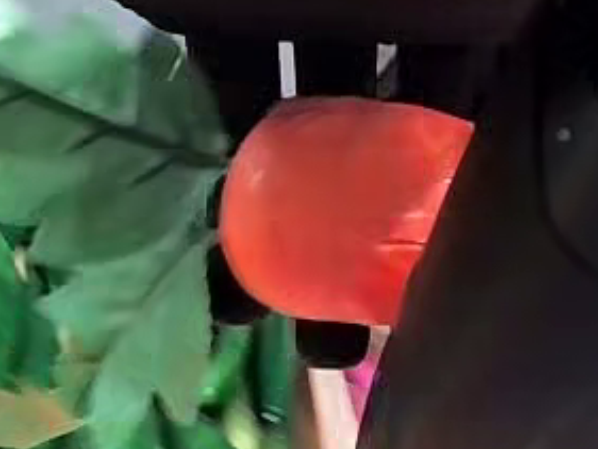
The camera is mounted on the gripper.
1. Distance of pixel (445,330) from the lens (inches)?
Depth: 2.8 in.
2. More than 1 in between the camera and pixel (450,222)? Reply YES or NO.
YES
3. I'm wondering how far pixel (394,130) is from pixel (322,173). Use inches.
About 0.5 in.
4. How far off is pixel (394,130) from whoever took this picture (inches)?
Close to 4.1 in.
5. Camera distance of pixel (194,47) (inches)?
The depth is 4.2 in.
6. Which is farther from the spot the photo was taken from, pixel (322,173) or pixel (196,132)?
Pixel (196,132), by depth.
